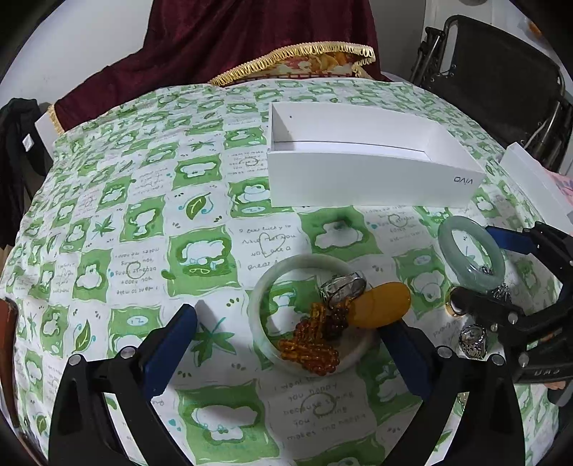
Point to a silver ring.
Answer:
(341, 286)

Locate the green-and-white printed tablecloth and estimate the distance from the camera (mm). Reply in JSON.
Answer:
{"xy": [143, 222], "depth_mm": 143}

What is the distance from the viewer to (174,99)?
0.986 ft

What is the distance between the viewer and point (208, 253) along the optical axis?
13.0cm

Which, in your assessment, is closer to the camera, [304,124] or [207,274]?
[207,274]

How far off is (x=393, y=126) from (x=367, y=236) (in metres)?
0.144

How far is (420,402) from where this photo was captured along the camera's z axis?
7.9 centimetres

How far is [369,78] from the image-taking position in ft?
1.294

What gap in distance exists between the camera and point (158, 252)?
0.129 m

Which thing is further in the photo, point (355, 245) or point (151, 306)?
point (355, 245)

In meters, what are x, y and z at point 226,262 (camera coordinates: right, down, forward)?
(-0.036, 0.011, 0.127)

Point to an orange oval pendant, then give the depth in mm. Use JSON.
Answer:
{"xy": [383, 305], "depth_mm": 86}

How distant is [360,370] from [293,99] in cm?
33.0

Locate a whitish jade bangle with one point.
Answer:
(311, 315)

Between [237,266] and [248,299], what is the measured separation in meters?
0.021

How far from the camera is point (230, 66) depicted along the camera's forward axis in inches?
12.35

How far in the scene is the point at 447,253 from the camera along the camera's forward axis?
0.427ft

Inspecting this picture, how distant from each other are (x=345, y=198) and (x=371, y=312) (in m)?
0.086

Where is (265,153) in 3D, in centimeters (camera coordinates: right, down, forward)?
(-2.0, -8.3, 19.2)

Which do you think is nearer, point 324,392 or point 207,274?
point 324,392

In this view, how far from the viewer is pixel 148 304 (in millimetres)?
109
